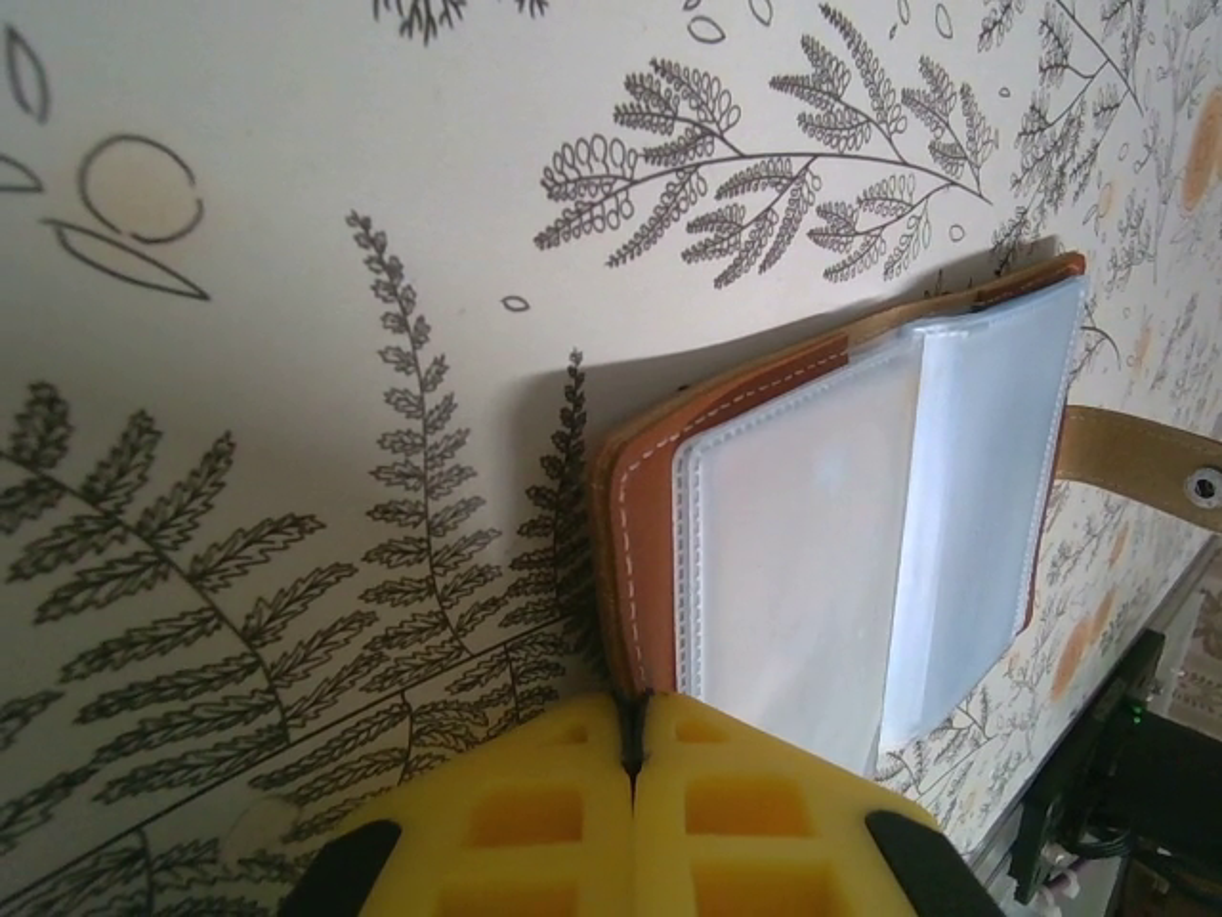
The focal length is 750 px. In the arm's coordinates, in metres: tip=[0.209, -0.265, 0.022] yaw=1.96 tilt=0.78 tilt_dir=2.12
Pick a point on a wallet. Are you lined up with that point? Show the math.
Wallet: at (821, 516)
Spot straight below the gripper: (582, 699)
Offset right in the image: about 0.040 m
Offset up in the image: about 0.017 m
Image right, in the arm's axes = (cos(yaw), sin(yaw)) = (cos(1.96), sin(1.96)) = (-0.379, 0.925)
Image up, in the arm's axes = (-sin(yaw), cos(yaw)) = (-0.925, -0.379)
Move = offset right * image right + offset up * image up = 0.040 * (-0.379, 0.925) + 0.017 * (-0.925, -0.379) = (-0.031, 0.031) m
New position = tip + move = (0.209, -0.265) + (-0.031, 0.031) = (0.178, -0.234) m
Length of the move = sqrt((-0.031)^2 + 0.031^2) = 0.044 m
Lined up (within 0.02 m)? 0.044 >= 0.02, so no
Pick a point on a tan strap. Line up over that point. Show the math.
Tan strap: at (1152, 463)
Spot straight below the gripper: (582, 699)
Offset right in the image: about 0.151 m
Offset up in the image: about 0.003 m
Image right, in the arm's axes = (cos(yaw), sin(yaw)) = (cos(1.96), sin(1.96)) = (-0.379, 0.925)
Image up, in the arm's axes = (-sin(yaw), cos(yaw)) = (-0.925, -0.379)
Move = offset right * image right + offset up * image up = 0.151 * (-0.379, 0.925) + 0.003 * (-0.925, -0.379) = (-0.060, 0.139) m
New position = tip + move = (0.209, -0.265) + (-0.060, 0.139) = (0.149, -0.126) m
Length of the move = sqrt((-0.060)^2 + 0.139^2) = 0.151 m
Already lined up (within 0.02 m)? 0.151 >= 0.02, so no
